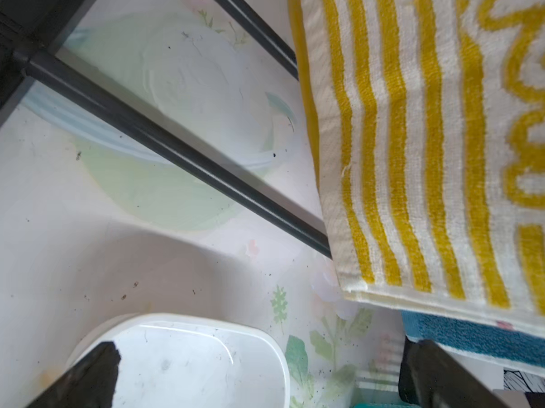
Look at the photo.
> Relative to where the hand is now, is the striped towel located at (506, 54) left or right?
right
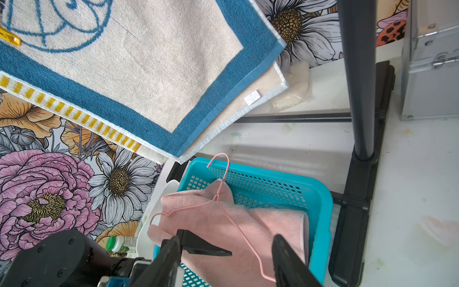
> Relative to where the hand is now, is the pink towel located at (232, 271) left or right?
right
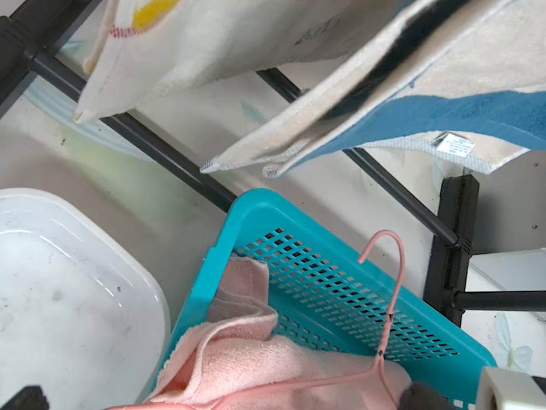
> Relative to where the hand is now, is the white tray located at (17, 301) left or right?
left
